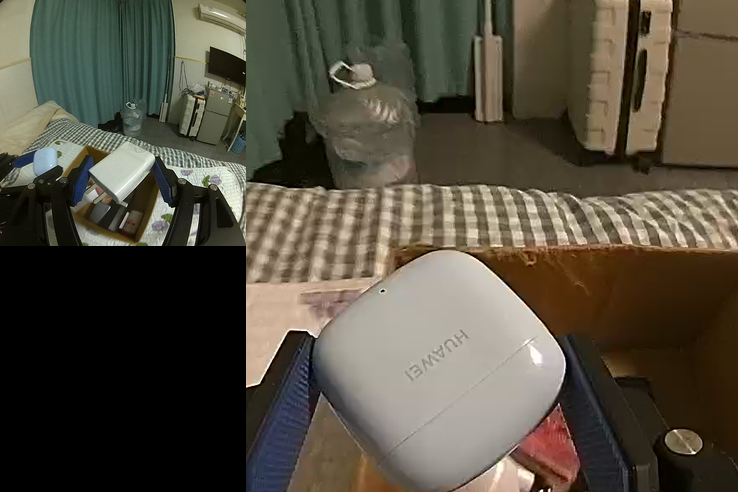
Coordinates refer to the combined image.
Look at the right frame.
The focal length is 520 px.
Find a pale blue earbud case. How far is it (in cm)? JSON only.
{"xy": [442, 370], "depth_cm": 10.0}
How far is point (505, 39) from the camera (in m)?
2.02
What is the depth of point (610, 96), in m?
1.63
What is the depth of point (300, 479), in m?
0.28
